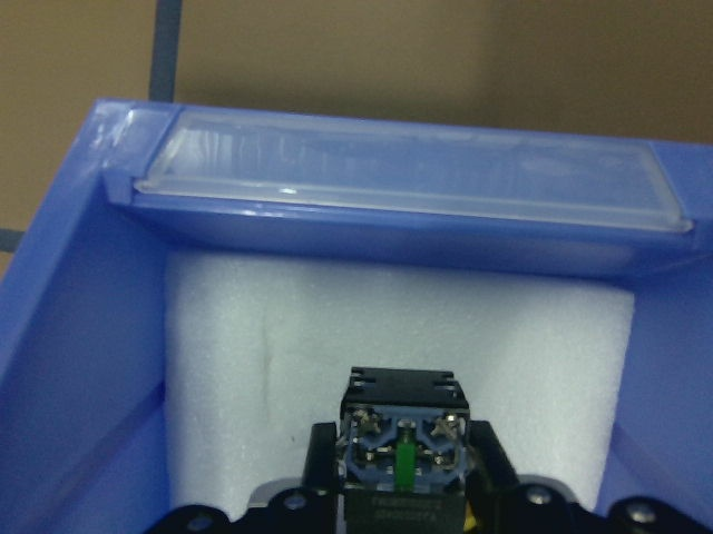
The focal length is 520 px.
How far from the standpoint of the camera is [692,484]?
155 millimetres

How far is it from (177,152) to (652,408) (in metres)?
0.178

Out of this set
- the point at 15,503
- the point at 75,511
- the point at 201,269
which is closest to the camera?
the point at 15,503

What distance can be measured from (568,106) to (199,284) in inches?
6.29

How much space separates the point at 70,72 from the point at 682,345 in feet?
0.799

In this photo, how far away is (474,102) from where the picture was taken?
203 millimetres

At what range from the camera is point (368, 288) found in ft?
0.640

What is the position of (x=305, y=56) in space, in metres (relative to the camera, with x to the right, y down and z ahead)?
(-0.021, -0.081, 0.199)

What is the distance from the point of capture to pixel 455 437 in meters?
0.135

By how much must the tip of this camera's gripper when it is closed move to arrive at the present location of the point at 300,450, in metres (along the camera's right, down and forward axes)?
(-0.036, 0.013, 0.041)

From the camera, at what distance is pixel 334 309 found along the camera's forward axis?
19.6 centimetres

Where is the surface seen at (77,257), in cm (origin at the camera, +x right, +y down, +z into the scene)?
(-7.7, -0.2, 13.9)

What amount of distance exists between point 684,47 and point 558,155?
8.9cm

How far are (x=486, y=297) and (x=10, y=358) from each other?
5.89 inches

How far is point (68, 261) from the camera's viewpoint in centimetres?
13.5

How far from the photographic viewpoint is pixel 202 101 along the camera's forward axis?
205 mm

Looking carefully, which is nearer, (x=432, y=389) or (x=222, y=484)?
(x=432, y=389)

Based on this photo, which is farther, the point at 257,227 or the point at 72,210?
the point at 257,227

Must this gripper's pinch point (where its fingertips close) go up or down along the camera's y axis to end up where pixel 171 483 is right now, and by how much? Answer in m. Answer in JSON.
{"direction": "down", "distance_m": 0.029}

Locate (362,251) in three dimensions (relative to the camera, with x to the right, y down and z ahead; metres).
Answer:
(0.000, -0.005, 0.182)

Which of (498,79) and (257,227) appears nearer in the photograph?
(257,227)

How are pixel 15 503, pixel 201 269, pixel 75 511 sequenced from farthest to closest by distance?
1. pixel 201 269
2. pixel 75 511
3. pixel 15 503

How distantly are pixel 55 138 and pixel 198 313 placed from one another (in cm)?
9.4

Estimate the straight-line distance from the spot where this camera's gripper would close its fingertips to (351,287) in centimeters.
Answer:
6.3

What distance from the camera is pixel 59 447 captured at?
13.9 centimetres

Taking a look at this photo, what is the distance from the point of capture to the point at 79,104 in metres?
0.206

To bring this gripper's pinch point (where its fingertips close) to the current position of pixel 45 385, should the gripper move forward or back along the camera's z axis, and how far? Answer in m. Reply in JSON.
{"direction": "back", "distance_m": 0.030}
